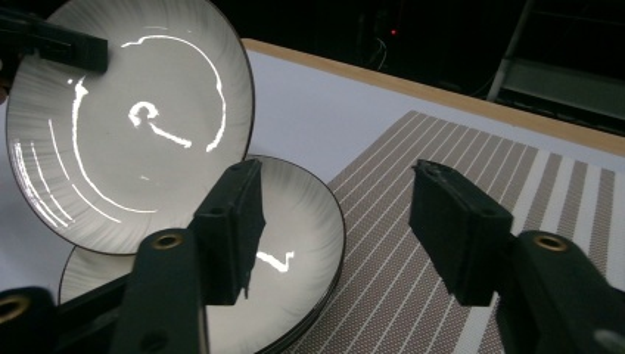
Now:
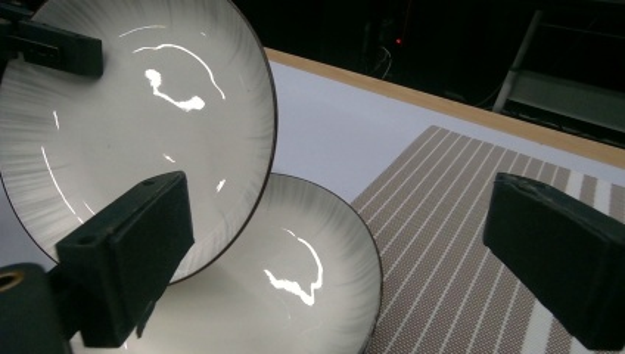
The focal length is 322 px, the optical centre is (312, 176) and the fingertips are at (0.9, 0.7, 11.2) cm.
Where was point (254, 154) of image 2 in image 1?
[236, 137]
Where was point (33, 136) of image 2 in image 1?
[42, 124]
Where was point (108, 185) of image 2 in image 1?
[107, 168]
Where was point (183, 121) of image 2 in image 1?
[177, 110]
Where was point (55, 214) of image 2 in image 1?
[60, 191]
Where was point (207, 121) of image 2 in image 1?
[197, 111]
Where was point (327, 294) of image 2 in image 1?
[300, 259]
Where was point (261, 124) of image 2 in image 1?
[242, 112]
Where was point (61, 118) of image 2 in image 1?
[67, 109]
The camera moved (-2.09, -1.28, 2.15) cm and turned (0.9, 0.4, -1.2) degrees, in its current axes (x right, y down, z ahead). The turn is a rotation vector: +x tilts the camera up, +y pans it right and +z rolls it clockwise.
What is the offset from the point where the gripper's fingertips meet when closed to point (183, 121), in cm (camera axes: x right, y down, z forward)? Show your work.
Match in image 1: (177, 110)
Lens distortion: small
With the camera's turn undone = (177, 110) rotated by (-0.9, -0.4, 1.2) degrees = (176, 112)
Disparity in y = 112 - 121 = -9 px, too small to triangulate
Depth: about 20.6 cm
Right of the camera = (x - centre x) * depth / focal length = (183 - 312) * 20.6 / 322 = -8.3 cm
Down from the camera = (y - centre y) * depth / focal length = (121 - 176) * 20.6 / 322 = -3.5 cm
Offset = (right, down, depth) - fingertips = (-8.3, -3.5, 20.6) - (0.9, 0.7, 11.2) = (-9.2, -4.2, 9.4) cm
If I closed now, would that point be between the fingertips? no
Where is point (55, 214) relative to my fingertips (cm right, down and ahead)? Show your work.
Match in image 1: (60, 191)
Lens distortion: small
With the camera's turn undone = (60, 191) rotated by (-0.9, -0.4, 1.2) degrees = (56, 191)
Disparity in y = 191 - 214 = -23 px
Pixels from centre = 191 - 176 = 15 px
Depth = (focal length * move down - pixels from centre * move ahead) / disparity = (322 * (-1.28) - 15 * 2.15) / (-23) = (-412.16 - 32.25) / (-23) = -444.41 / (-23) = 19.3 cm
Right of the camera: about -15.6 cm
Down from the camera: about 2.3 cm
Offset = (right, down, depth) - fingertips = (-15.6, 2.3, 19.3) - (0.9, 0.7, 11.2) = (-16.5, 1.6, 8.1) cm
If I closed now, would that point be between the fingertips? no
